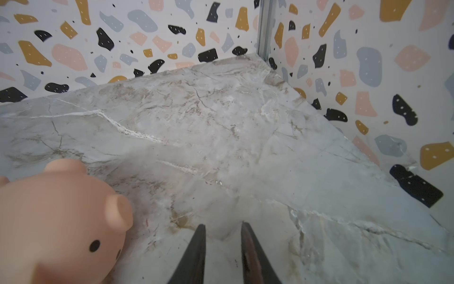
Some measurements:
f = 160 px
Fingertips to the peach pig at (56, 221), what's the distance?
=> about 11.2 cm
